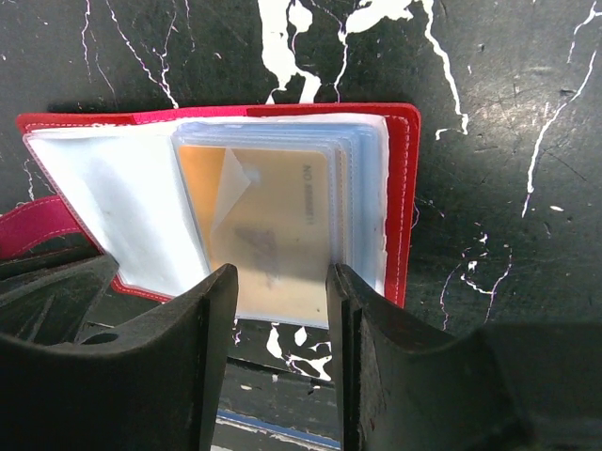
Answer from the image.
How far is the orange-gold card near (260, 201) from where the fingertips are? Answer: Around 31 millimeters
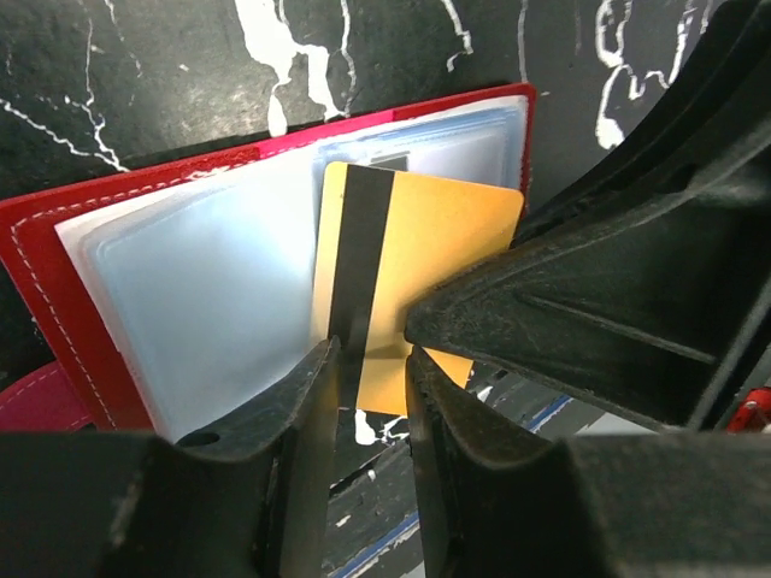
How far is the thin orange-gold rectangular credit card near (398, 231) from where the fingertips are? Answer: Around 40 millimeters
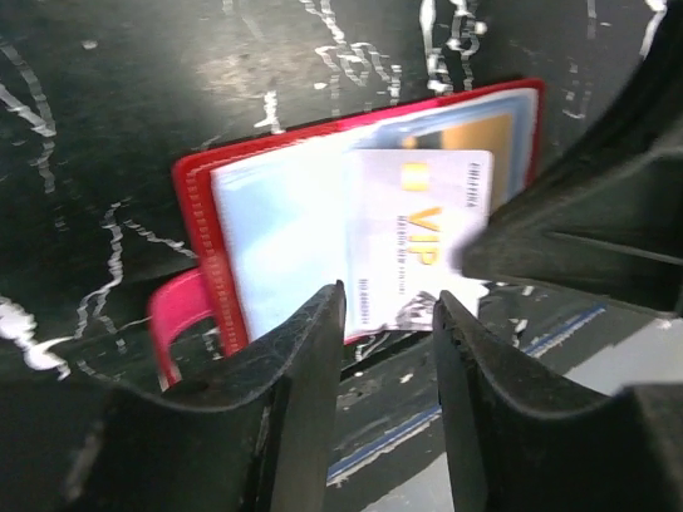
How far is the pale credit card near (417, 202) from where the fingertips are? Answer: Around 51 millimeters
